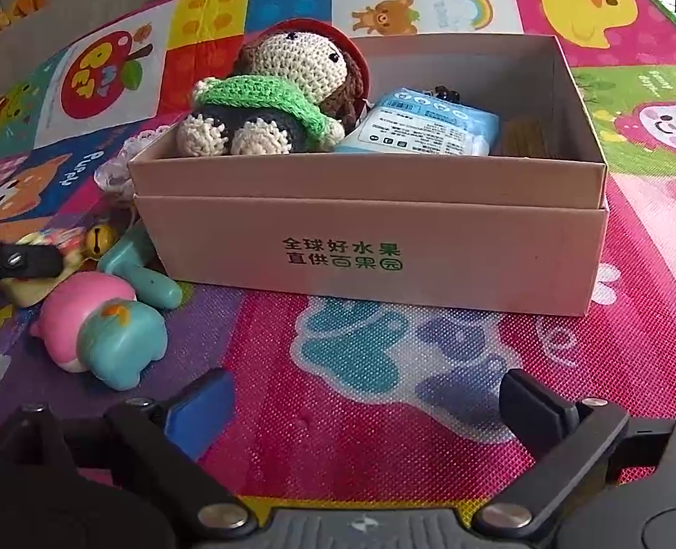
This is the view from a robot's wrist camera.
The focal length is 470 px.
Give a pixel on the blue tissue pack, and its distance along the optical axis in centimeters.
<422, 129>, 21.4cm
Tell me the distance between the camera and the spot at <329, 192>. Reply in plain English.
The camera's distance to the spot at <329, 192> comes out to 17.6cm.
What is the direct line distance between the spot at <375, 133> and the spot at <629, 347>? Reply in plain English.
The distance of the spot at <375, 133> from the spot at <629, 347> is about 14.2cm.
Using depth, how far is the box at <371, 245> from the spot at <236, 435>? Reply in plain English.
The straight-line distance between the box at <371, 245> and the spot at <236, 435> is 8.8cm.
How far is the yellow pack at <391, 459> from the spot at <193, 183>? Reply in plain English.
I don't see a yellow pack.
